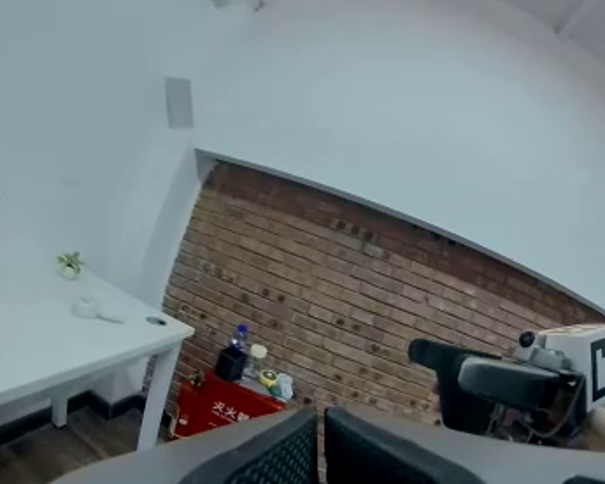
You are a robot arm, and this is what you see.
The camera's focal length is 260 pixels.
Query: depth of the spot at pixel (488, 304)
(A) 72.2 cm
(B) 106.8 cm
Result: (B)
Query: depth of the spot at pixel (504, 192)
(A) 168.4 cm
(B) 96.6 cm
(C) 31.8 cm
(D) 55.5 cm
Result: (B)
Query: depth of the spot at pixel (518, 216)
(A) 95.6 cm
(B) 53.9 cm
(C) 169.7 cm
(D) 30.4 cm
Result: (A)
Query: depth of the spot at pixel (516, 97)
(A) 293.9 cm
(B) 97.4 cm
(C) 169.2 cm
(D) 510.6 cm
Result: (B)
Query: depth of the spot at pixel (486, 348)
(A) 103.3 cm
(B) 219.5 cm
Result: (A)
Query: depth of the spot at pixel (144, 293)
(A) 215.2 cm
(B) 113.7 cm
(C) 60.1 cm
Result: (B)
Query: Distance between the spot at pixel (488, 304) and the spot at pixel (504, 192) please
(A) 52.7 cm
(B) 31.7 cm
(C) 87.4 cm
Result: (A)
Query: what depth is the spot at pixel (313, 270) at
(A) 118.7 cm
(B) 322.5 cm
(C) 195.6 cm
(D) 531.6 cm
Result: (A)
